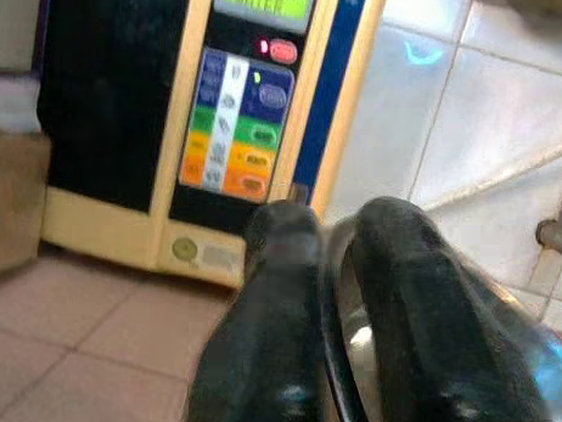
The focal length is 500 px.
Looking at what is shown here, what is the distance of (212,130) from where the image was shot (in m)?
0.363

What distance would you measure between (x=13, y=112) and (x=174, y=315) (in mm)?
177

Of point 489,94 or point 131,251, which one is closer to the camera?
point 131,251

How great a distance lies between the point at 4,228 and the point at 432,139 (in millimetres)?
403

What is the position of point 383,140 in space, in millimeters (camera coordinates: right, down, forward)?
(112, -76, 525)

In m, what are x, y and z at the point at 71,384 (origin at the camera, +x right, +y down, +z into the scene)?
(-0.117, 0.097, 0.283)

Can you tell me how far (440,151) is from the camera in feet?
1.712

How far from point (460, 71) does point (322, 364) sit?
1.672ft

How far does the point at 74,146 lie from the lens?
375 millimetres

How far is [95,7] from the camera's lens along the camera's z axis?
35.4 centimetres

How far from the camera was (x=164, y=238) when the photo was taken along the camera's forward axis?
1.261 ft

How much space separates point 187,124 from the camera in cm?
36.4

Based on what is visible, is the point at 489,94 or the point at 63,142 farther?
the point at 489,94

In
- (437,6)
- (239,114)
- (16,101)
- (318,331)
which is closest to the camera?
(318,331)

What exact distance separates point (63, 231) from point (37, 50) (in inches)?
5.33

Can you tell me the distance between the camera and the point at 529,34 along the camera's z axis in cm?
49.5

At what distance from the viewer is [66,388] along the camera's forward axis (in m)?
0.279

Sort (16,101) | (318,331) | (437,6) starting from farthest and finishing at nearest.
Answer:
(437,6)
(16,101)
(318,331)

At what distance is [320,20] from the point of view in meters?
0.344

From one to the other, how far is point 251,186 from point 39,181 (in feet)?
0.492

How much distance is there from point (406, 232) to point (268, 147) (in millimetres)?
287

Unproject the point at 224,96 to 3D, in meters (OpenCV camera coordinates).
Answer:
(-0.040, -0.083, 0.357)

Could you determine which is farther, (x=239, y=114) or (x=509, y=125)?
(x=509, y=125)
